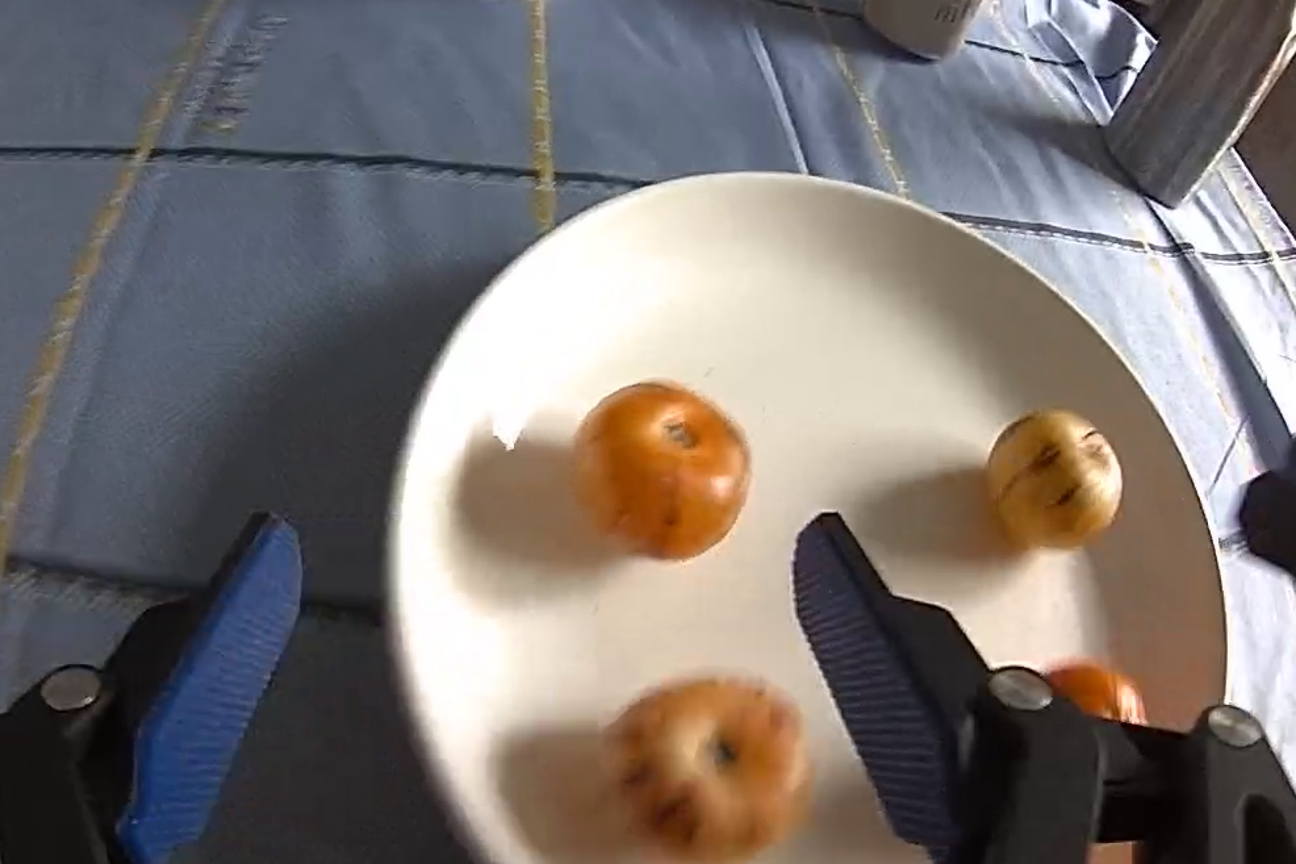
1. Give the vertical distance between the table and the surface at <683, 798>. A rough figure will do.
4 centimetres.
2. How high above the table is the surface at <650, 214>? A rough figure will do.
4 centimetres.
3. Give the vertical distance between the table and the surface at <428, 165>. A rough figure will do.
0 centimetres.
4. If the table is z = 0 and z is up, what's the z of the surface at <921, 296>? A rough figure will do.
2 centimetres.
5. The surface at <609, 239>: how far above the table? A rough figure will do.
4 centimetres.
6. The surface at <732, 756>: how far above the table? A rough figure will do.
4 centimetres.
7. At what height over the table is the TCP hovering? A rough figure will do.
8 centimetres.
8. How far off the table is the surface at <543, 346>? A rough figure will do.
3 centimetres.
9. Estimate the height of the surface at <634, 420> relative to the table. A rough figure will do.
5 centimetres.
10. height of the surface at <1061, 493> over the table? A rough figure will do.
4 centimetres.
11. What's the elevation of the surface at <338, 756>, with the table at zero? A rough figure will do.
0 centimetres.
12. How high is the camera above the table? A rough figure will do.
20 centimetres.
